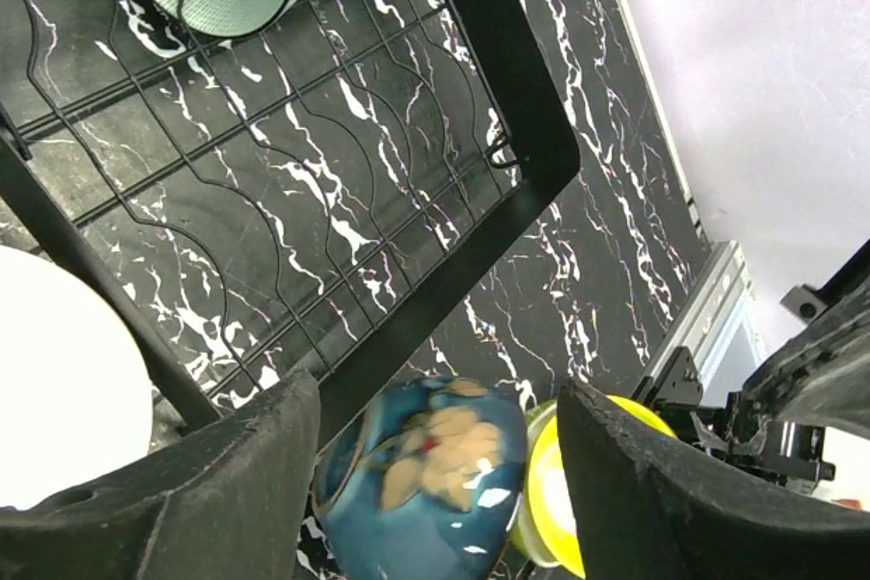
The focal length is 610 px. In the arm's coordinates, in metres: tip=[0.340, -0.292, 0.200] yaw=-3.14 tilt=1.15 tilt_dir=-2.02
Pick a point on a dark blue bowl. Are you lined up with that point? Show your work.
Dark blue bowl: pixel (413, 569)
Going straight down, the gripper lands at: (163, 371)
Gap right in the picture ≈ 0.061 m
Gap up in the picture ≈ -0.076 m
Picture right, in the arm's axes = (cos(yaw), sin(yaw)) = (cos(-3.14), sin(-3.14)) = (-1.000, -0.002)
Picture up, in the arm's axes = (-sin(yaw), cos(yaw)) = (0.002, -1.000)
Move = gap right × picture right + gap up × picture up = 0.061 × (-1.000, -0.002) + (-0.076) × (0.002, -1.000) = (-0.061, 0.076) m
New position = tip + move = (0.340, -0.292) + (-0.061, 0.076) = (0.279, -0.216) m
Length of the move = √((-0.061)² + 0.076²) = 0.097 m
Lined up (within 0.02 m)? 0.097 ≥ 0.02, so no
